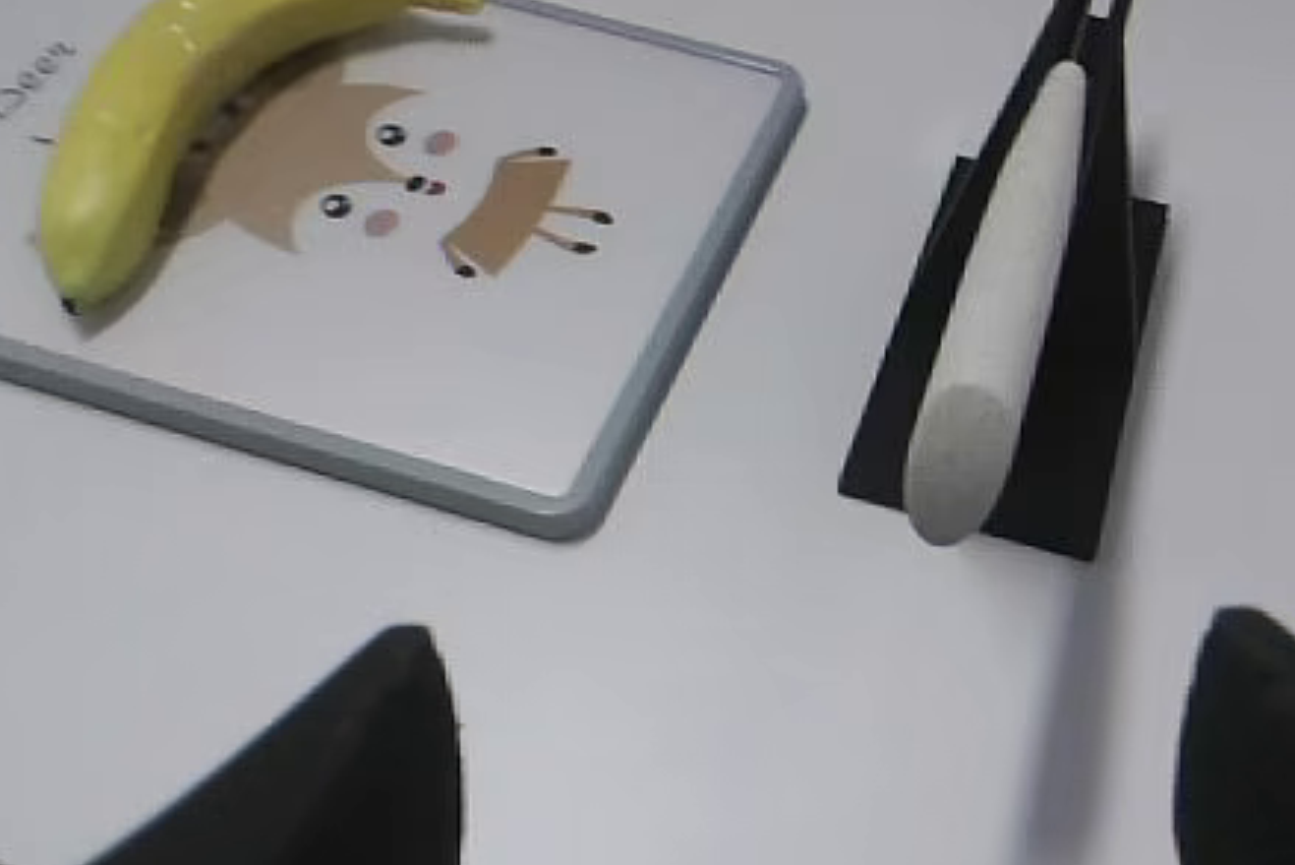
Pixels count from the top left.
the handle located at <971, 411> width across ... 18 mm.
